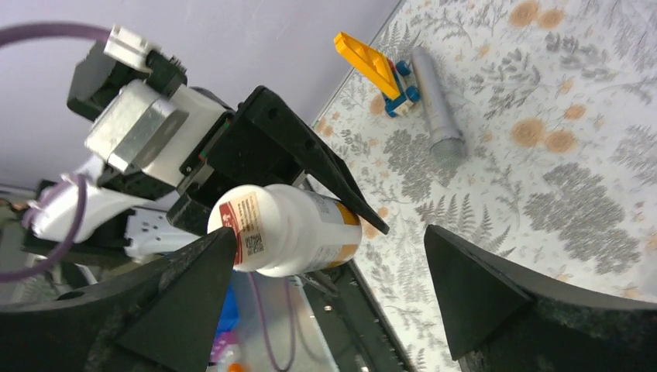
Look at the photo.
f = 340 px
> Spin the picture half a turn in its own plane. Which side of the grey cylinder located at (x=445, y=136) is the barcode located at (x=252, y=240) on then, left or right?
Right
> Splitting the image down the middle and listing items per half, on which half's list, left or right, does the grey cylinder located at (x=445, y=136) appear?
Right
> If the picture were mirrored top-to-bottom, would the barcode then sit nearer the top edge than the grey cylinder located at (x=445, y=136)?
Yes
